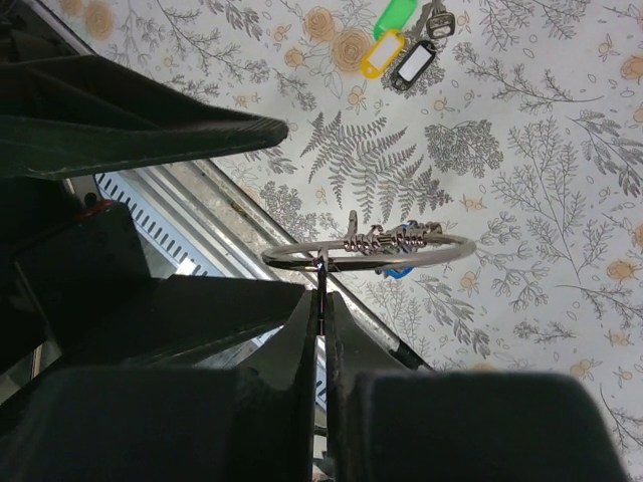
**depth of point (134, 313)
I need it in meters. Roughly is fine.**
roughly 0.16 m

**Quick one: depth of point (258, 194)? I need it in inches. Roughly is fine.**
roughly 17 in

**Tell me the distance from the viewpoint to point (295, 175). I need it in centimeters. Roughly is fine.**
roughly 42 cm

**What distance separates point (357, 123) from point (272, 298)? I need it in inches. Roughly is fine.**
roughly 11 in

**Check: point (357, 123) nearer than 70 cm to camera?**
yep

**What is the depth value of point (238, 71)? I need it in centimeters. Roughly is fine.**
roughly 41 cm

